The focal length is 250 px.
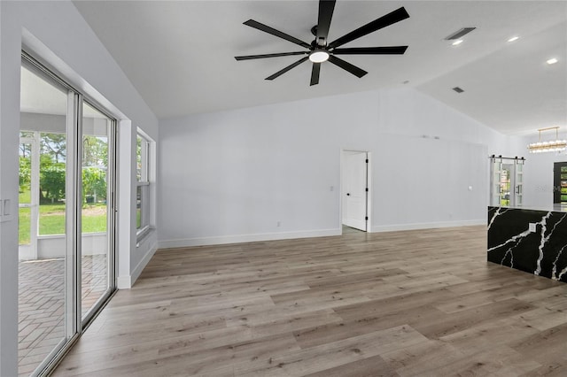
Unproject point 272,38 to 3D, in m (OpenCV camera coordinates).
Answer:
(-0.12, -1.57, 2.58)

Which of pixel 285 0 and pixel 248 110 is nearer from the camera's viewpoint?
pixel 285 0

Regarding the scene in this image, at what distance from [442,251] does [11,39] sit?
18.7 ft

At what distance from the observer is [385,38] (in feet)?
9.96

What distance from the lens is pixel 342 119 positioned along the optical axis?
5.87 meters

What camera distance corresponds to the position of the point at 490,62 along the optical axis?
4.75 meters

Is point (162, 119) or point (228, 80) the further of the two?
point (162, 119)

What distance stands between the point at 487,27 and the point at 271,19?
9.84 ft

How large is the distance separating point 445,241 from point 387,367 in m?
4.64

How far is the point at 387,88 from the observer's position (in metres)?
6.02

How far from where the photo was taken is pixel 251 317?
230 centimetres

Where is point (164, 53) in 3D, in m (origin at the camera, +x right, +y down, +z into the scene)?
(-1.17, -1.33, 2.42)

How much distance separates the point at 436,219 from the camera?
6914 mm

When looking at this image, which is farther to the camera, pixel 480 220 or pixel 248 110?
pixel 480 220

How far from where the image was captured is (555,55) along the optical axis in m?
4.37

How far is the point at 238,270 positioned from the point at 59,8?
3142 mm

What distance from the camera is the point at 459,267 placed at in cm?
367

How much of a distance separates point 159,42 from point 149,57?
0.29 metres

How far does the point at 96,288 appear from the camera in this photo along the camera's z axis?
2.53 m

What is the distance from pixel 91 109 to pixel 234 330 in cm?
239

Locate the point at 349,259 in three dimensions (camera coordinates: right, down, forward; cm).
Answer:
(109, 118, 405)

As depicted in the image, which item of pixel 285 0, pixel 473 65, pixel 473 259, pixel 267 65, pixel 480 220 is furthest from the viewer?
pixel 480 220

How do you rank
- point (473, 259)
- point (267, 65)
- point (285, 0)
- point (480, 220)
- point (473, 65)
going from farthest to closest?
point (480, 220) → point (473, 65) → point (473, 259) → point (267, 65) → point (285, 0)
